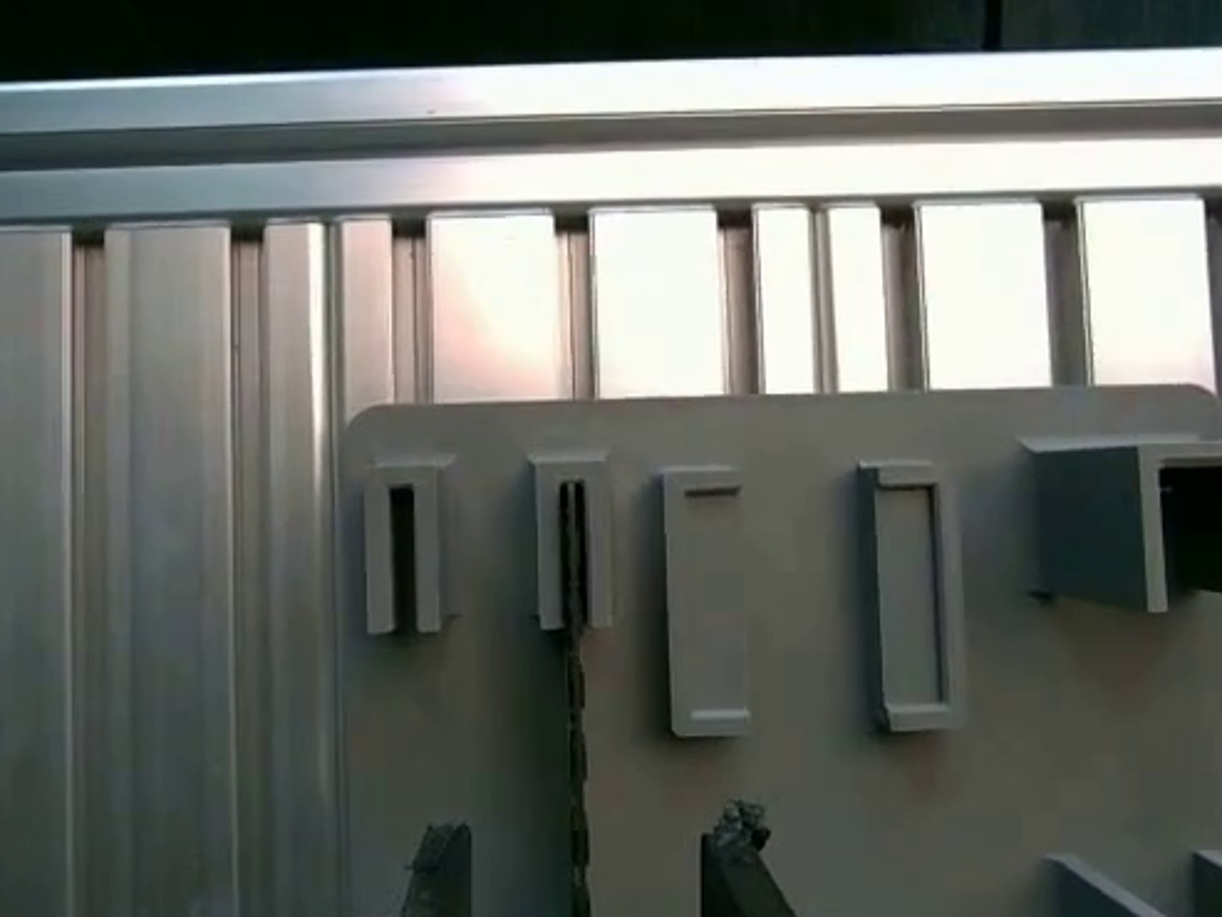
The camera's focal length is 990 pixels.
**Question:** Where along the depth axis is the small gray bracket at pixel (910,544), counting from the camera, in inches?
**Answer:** Approximately 8.6 in.

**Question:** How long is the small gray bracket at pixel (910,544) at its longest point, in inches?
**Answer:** 2.3 in, roughly.

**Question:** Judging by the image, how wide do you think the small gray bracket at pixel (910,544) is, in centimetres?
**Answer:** I'd estimate 1.9 cm.

